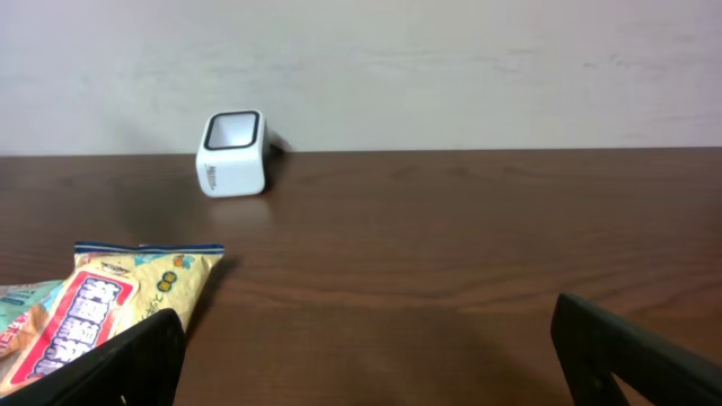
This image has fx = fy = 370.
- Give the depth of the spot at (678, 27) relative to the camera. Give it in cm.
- 47.5cm
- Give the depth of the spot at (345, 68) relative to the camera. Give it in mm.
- 545mm
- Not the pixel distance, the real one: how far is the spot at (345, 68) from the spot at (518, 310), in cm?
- 40.6cm
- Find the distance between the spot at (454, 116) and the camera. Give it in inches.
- 22.3in
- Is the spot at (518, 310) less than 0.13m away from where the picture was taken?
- No
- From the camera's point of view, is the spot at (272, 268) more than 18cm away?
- Yes
